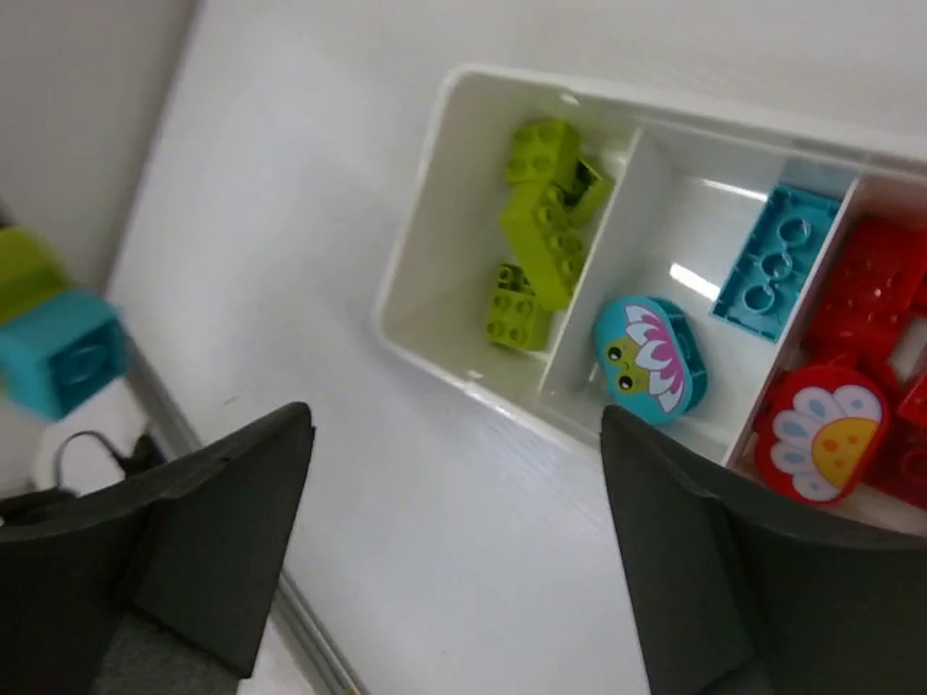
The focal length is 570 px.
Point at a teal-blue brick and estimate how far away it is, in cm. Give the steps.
Position in the image: (63, 348)
Opposite edges: (37, 307), (85, 400)
Apparent size = √((85 − 37)² + (400 − 307)²) = 105 px
True size ≈ 3.3 cm
Depth = focal length × true size / apparent size = 570 × 3.3 / 105 = 17.9 cm
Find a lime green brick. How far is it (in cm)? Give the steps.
Position in the image: (545, 148)
Opposite edges: (511, 149), (579, 157)
Apparent size = √((579 − 511)² + (157 − 149)²) = 68 px
True size ≈ 3.6 cm
Depth = focal length × true size / apparent size = 570 × 3.6 / 68 = 30.2 cm
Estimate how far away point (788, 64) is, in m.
0.27
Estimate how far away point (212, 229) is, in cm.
53.8
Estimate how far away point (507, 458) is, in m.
0.36
